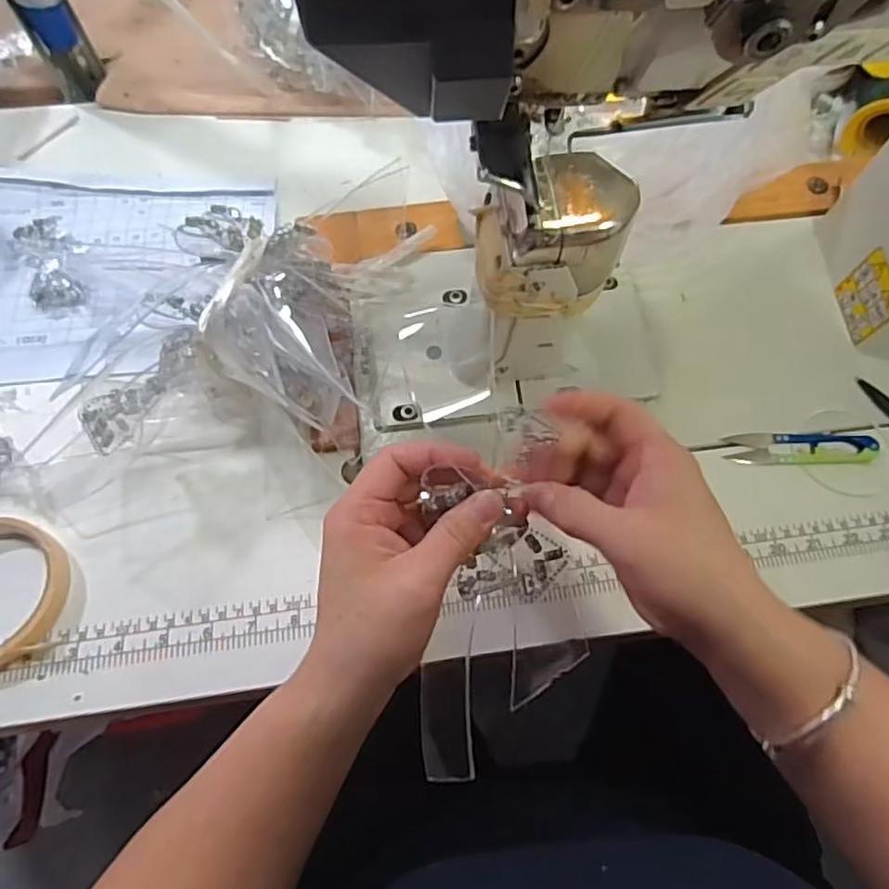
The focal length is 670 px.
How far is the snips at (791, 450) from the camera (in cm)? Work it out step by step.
Edge pixels: (720, 450), (881, 446)
Real size ≈ 11.3 cm
Apparent size = √((881 − 720)² + (450 − 446)²) = 161 px
Depth = focal length × real size ÷ apparent size = 670 × 11.3 ÷ 161 = 47.0 cm
